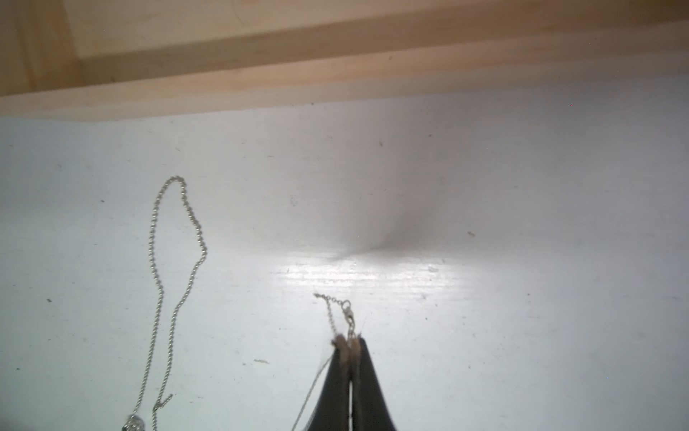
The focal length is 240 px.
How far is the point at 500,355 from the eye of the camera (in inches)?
5.39

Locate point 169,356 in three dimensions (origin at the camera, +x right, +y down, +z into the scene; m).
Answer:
(-0.127, 0.095, 0.172)

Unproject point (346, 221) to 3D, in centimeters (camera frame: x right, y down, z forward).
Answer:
(0.0, 0.4, 13.1)

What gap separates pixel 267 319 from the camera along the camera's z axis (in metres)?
0.154

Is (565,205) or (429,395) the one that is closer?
(565,205)

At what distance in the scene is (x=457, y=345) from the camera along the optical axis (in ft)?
0.458

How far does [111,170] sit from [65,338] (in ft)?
0.465

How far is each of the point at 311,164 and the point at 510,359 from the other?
150mm

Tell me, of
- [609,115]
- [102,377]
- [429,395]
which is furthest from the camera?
[102,377]

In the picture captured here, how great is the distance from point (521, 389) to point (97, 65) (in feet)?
0.939

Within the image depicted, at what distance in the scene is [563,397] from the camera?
13.8cm

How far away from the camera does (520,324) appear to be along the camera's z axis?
0.429 ft

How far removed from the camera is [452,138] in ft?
0.373

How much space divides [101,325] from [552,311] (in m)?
0.292

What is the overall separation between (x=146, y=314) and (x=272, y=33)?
0.185 m

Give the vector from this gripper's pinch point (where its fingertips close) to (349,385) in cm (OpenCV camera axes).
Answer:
(0.0, 0.2, -1.6)

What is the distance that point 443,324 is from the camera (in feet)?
0.451

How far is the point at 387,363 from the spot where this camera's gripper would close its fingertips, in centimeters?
6.9

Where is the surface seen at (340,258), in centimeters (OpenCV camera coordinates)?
(-0.4, 2.4, 13.7)

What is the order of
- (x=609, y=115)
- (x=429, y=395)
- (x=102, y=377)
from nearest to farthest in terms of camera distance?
1. (x=609, y=115)
2. (x=429, y=395)
3. (x=102, y=377)

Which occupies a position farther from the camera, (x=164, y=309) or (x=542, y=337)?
(x=164, y=309)

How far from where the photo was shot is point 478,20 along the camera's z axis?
0.100 meters

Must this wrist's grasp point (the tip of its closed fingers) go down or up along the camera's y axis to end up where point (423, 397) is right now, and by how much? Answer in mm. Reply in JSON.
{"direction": "down", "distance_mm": 57}

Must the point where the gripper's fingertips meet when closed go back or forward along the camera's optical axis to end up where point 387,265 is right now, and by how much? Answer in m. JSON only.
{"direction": "forward", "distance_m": 0.039}

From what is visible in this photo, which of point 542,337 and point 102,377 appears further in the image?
point 102,377

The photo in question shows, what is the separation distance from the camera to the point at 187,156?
0.134 metres

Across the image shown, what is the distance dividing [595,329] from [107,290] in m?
0.298
